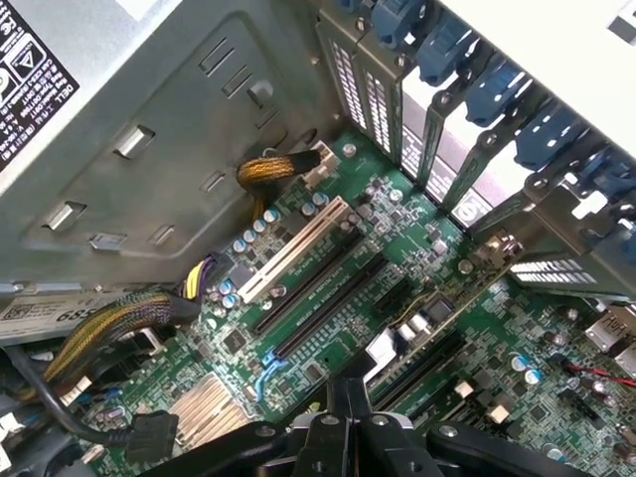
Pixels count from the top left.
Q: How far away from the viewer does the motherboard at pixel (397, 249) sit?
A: About 23.5 centimetres
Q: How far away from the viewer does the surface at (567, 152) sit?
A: About 11.5 centimetres
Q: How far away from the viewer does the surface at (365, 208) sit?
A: About 23.8 centimetres
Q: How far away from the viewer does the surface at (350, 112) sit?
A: About 22.8 centimetres
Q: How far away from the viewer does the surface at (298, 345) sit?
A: About 23.6 centimetres
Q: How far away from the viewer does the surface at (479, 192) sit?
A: About 15.9 centimetres
